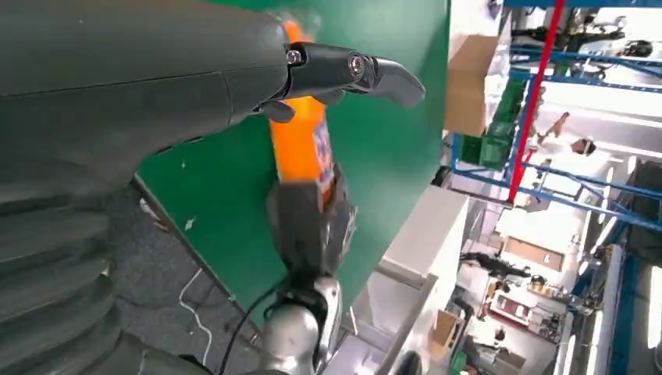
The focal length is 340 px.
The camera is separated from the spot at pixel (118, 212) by 100 centimetres.
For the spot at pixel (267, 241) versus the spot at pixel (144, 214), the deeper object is the spot at pixel (144, 214).
